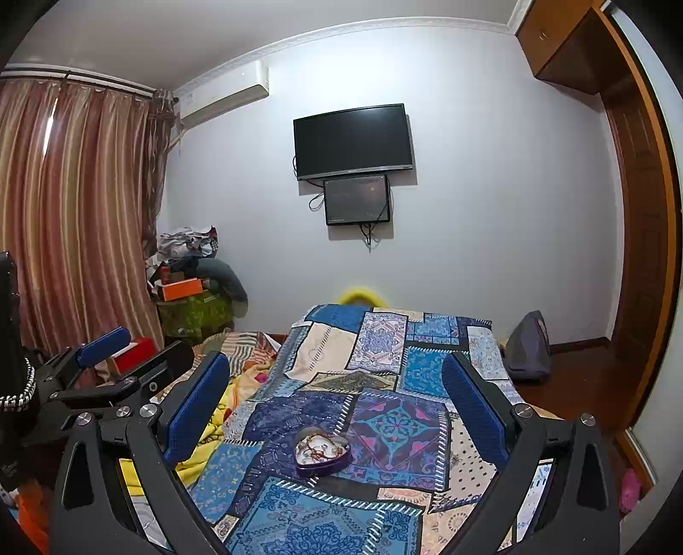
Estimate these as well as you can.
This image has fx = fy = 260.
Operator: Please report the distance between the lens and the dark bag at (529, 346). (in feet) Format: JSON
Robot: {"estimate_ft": 4.0}
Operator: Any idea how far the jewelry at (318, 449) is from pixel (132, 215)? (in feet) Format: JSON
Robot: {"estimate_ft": 6.9}
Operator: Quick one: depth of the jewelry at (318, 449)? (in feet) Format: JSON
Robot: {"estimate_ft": 1.3}
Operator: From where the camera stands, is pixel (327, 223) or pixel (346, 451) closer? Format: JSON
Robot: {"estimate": "pixel (346, 451)"}
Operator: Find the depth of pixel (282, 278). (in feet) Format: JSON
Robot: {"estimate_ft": 6.1}
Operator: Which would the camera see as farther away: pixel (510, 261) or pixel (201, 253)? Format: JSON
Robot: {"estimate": "pixel (201, 253)"}
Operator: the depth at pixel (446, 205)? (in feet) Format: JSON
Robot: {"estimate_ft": 4.8}
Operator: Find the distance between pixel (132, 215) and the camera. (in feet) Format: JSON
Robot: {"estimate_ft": 5.2}
